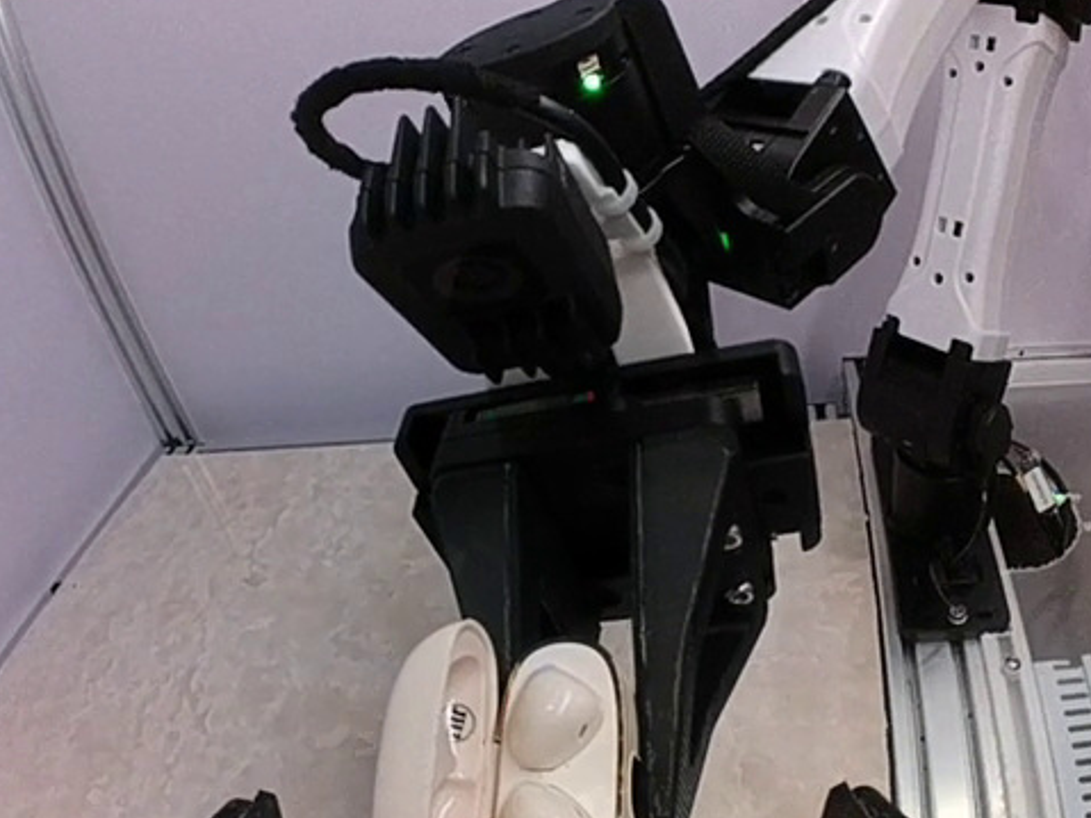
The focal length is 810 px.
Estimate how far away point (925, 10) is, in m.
0.267
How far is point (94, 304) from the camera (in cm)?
78.1
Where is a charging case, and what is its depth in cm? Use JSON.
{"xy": [463, 814], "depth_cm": 12.0}
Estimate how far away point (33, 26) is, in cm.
61.6
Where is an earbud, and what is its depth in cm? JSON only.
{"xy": [554, 718], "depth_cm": 12.9}
